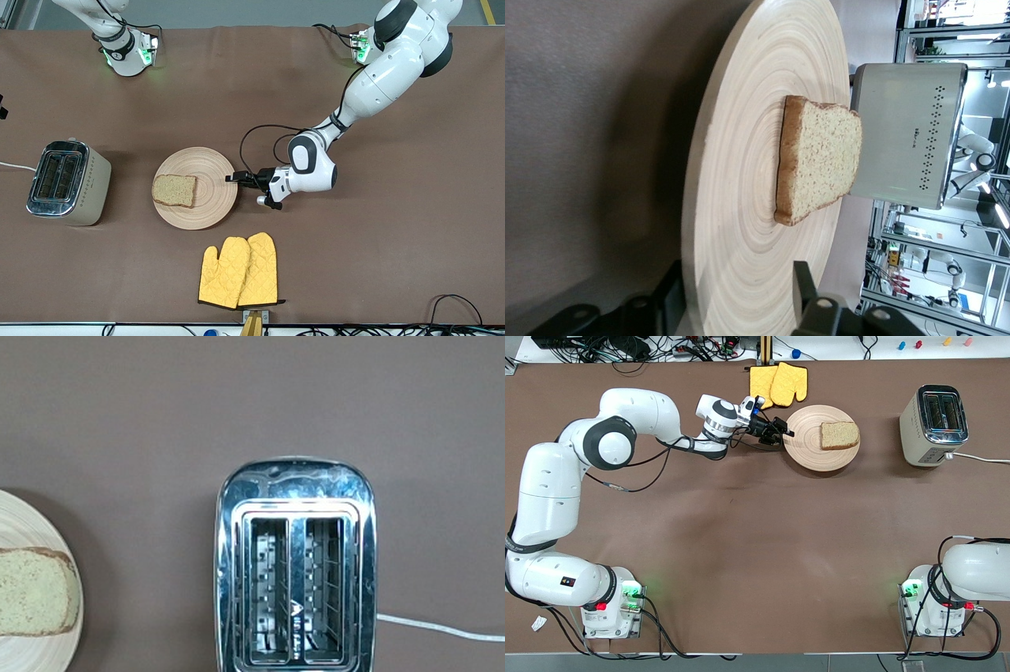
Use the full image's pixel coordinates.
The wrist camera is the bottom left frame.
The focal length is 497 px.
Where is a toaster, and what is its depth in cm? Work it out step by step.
Pixel: (296, 590)
Edge pixels: (215, 587), (374, 587)
Apparent size = 374 - 215 = 159 px
Real size ≈ 15.4 cm
Depth = focal length * real size / apparent size = 497 * 15.4 / 159 = 48.1 cm
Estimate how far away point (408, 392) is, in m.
0.63
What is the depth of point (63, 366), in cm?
62.8
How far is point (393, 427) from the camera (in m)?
0.64
